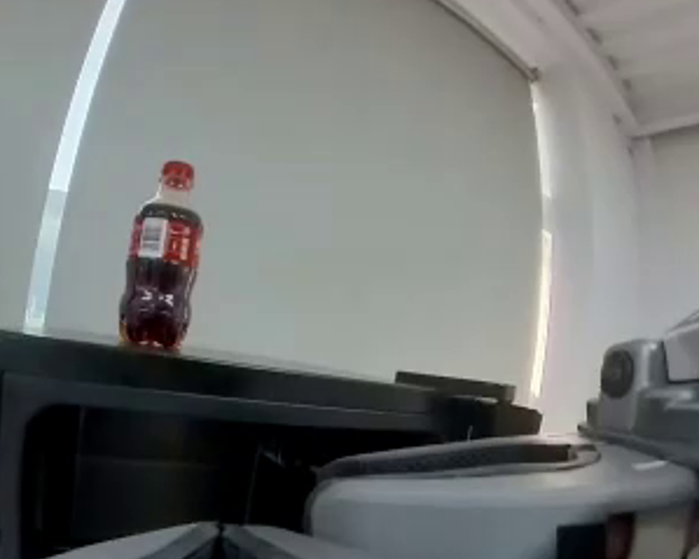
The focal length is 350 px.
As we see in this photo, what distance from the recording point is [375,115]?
1.090 meters

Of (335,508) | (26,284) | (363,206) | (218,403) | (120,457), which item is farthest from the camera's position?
(363,206)

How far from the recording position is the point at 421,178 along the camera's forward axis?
1.170m

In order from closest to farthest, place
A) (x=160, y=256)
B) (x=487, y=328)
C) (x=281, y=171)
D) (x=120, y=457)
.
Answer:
(x=160, y=256)
(x=120, y=457)
(x=281, y=171)
(x=487, y=328)

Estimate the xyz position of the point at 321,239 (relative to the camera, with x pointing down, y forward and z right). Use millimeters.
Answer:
(-101, 917, -68)

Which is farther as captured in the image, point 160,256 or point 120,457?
point 120,457

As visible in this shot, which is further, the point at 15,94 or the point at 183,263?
the point at 15,94

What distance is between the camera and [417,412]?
28.3 cm

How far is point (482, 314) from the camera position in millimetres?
1291

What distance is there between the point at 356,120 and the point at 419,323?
611 mm

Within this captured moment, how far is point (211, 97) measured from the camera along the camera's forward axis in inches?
31.14

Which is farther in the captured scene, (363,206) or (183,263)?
(363,206)

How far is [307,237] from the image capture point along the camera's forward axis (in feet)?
2.929

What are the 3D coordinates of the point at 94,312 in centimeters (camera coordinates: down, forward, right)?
(4.8, 57.6, -49.7)

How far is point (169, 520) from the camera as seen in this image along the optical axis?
0.400m

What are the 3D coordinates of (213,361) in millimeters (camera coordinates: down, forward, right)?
(45, 183, -74)

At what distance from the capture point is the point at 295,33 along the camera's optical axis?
0.970m

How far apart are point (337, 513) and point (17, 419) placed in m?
0.161

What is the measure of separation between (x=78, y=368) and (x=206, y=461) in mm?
397

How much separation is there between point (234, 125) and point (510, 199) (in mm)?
1121

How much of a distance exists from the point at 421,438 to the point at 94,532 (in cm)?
46.8

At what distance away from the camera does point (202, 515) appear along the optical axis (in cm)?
43.2

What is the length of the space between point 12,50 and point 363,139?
92.4cm
